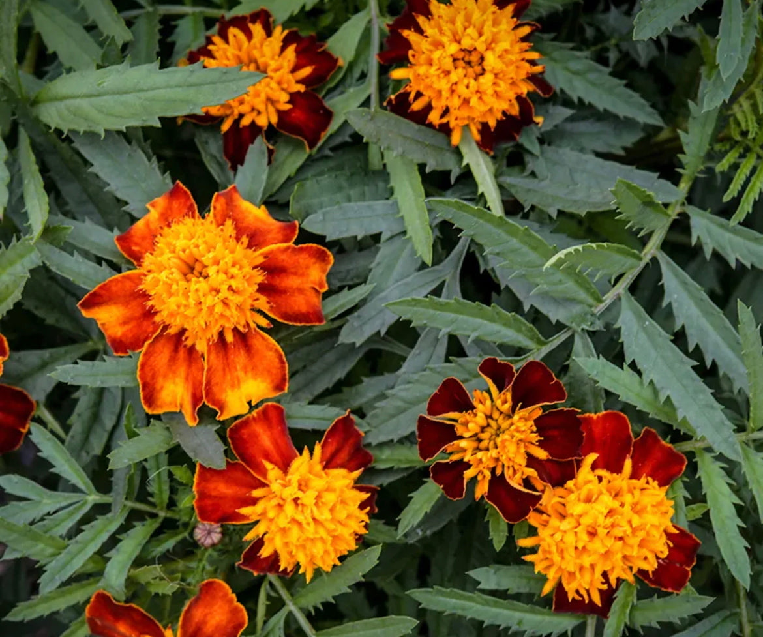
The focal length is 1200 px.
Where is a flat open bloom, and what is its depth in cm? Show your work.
Position in the image: (207, 300)
Opposite edges: (141, 399), (269, 216)
Apparent size = √((269 - 141)² + (399 - 216)²) = 223 px
Actual size ≈ 4.1 cm
Depth = focal length × actual size / apparent size = 1200 × 4.1 / 223 = 22.1 cm
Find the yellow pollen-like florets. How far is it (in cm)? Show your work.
Position in the image: (600, 529)
Opposite edges: (535, 564), (667, 489)
Apparent size = √((667 - 535)² + (564 - 489)²) = 152 px
Actual size ≈ 2.7 cm
Depth = focal length × actual size / apparent size = 1200 × 2.7 / 152 = 21.3 cm
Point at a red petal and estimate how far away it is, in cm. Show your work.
Position in the image: (171, 377)
Opposite edges: (160, 332), (189, 424)
Apparent size = √((189 - 160)² + (424 - 332)²) = 96 px
Actual size ≈ 1.8 cm
Depth = focal length × actual size / apparent size = 1200 × 1.8 / 96 = 22.5 cm
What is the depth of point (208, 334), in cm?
21.7
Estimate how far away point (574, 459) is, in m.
0.215
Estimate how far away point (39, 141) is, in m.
0.239
